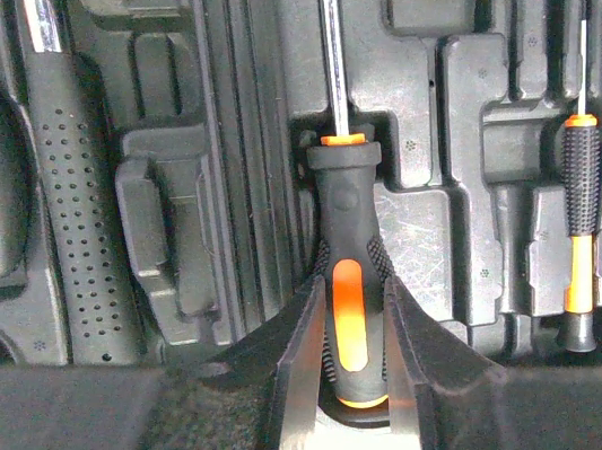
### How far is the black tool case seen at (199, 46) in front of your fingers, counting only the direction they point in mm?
around 43 mm

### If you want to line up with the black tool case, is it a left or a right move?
left

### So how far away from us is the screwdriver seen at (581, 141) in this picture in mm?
around 162 mm

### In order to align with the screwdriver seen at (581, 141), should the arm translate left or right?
right

